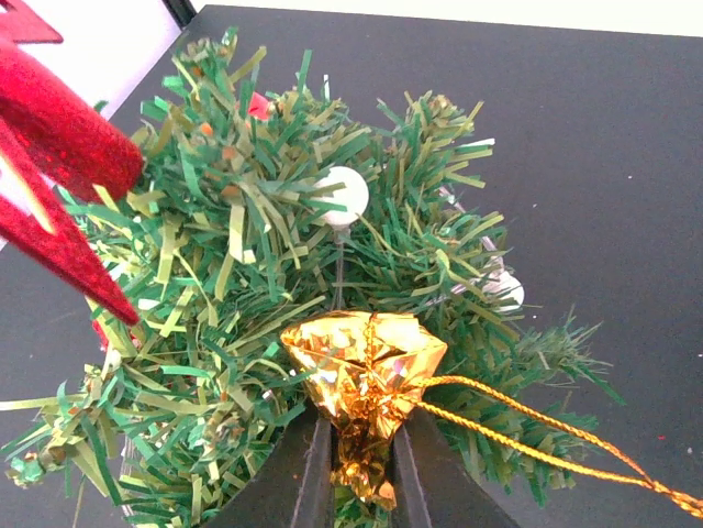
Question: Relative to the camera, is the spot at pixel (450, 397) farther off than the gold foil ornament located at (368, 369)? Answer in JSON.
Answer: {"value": true}

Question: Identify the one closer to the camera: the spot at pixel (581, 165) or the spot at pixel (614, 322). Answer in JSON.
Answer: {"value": "spot at pixel (614, 322)"}

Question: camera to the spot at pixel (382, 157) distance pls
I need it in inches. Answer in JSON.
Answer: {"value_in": 4.8}

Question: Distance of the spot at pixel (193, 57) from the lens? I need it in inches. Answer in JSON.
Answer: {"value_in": 3.2}

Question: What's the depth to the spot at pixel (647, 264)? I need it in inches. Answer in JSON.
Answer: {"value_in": 13.0}

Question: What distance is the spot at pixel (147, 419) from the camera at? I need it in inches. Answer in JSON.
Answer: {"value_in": 3.7}

